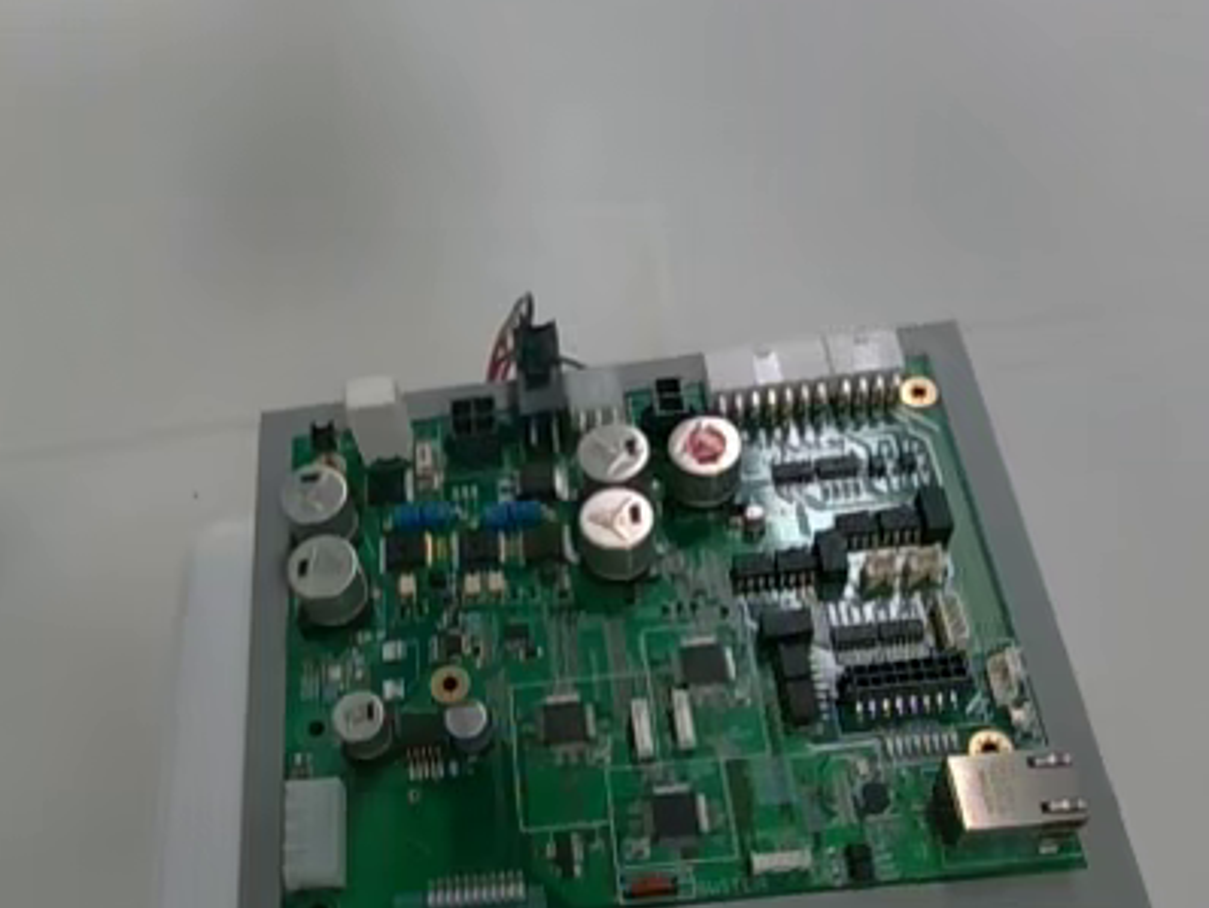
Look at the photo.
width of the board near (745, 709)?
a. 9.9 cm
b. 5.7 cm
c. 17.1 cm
c
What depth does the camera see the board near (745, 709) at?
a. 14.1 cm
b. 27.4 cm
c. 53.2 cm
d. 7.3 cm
b
